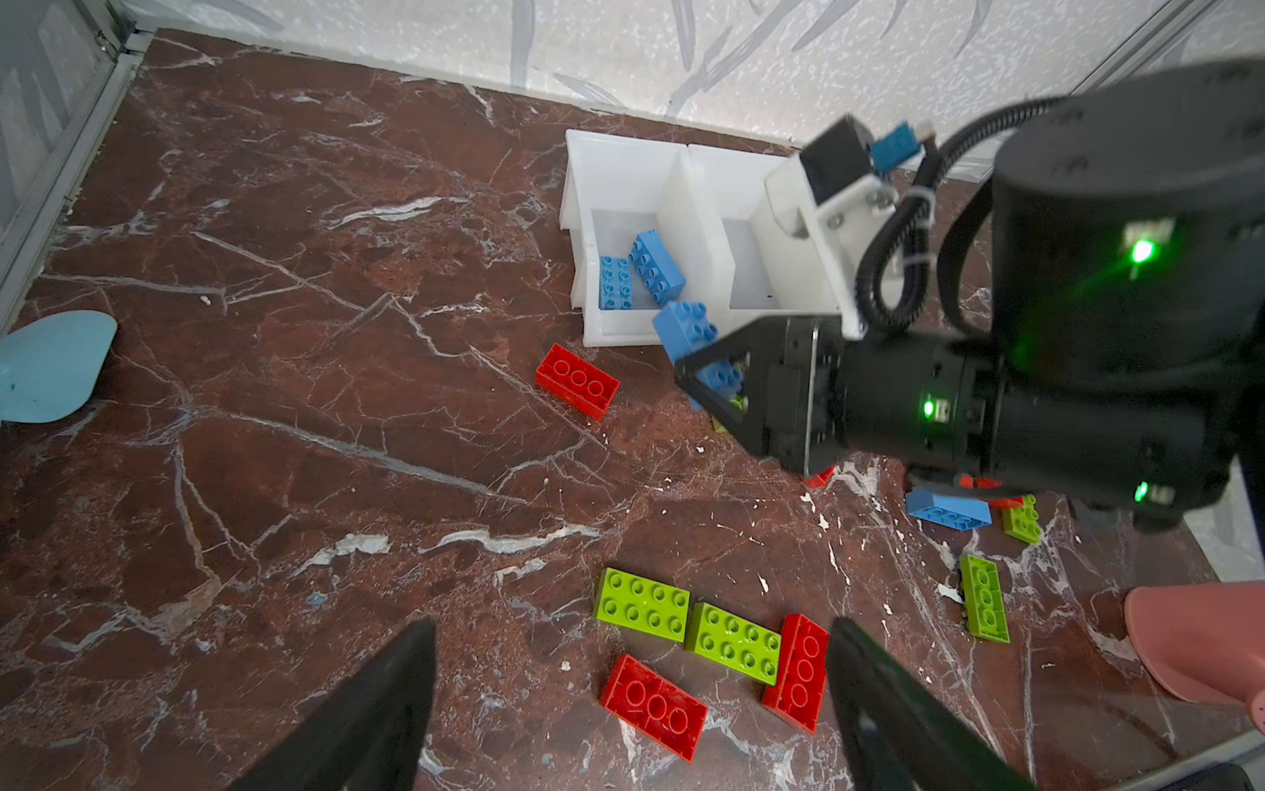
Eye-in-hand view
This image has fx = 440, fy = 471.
[request] Suppose the picture is spun 180°: on which side of the blue lego at (955,512) does the green lego at (722,638) land, left or right?
A) left
B) right
[reply] B)
[request] Seen by the camera, which item is not farther left, the blue lego at (955,512) or the green lego at (722,638)?
A) the green lego
B) the blue lego
[reply] B)
